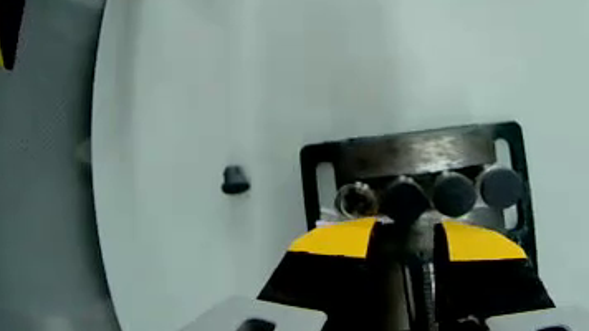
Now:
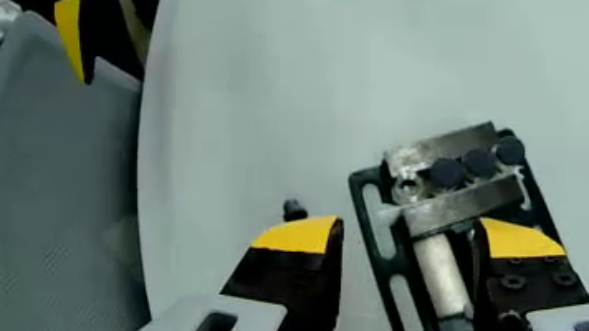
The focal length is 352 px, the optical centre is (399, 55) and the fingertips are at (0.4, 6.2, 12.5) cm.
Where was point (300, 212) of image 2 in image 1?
[243, 185]
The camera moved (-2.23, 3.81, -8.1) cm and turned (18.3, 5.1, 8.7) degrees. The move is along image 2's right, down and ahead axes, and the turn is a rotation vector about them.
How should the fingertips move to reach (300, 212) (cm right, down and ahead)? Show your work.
Same point in image 1: (243, 185)
Lens distortion: large, but it mostly cancels out here
Without the rotation = (243, 185) rotated by (-18.3, -5.1, -8.7) degrees = (202, 381)
Parallax in y = 381 - 212 = 169 px
Pixels from centre = 381 - 55 = 326 px
Depth = (focal length * move down - pixels from centre * move ahead) / parallax = (352 * 3.81 - 326 * (-8.1)) / 169 = (1341.12 - (-2640.6)) / 169 = 3981.72 / 169 = 23.6 cm
Right of the camera ~ -7.3 cm
Down from the camera ~ 11.7 cm
Offset = (right, down, depth) - fingertips = (-7.3, 11.7, 23.6) - (0.4, 6.2, 12.5) = (-7.7, 5.5, 11.1) cm
If I closed now, would that point be between the fingertips? no
